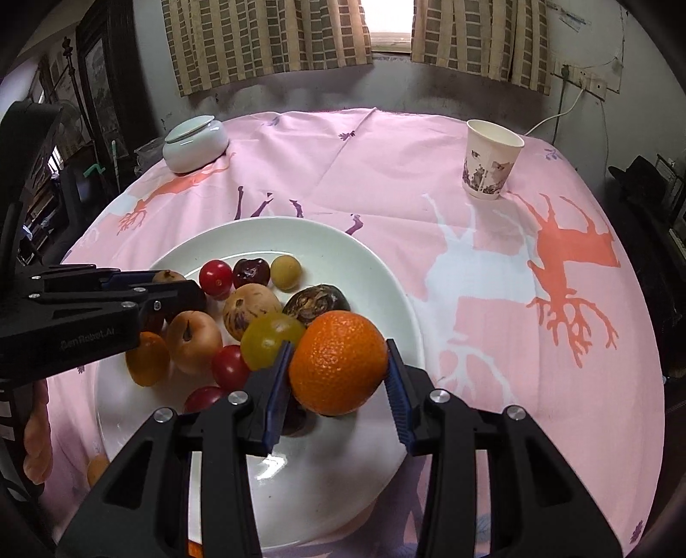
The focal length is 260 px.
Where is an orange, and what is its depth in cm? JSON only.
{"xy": [339, 363], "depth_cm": 9.2}
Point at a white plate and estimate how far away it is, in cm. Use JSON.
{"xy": [317, 479], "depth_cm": 11.9}
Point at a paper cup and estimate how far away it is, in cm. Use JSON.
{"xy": [494, 148], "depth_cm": 21.7}
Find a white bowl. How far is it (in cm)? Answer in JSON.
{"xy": [198, 140], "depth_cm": 38.0}
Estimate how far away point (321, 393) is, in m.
0.091
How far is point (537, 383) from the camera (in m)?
0.138
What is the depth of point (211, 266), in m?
0.197
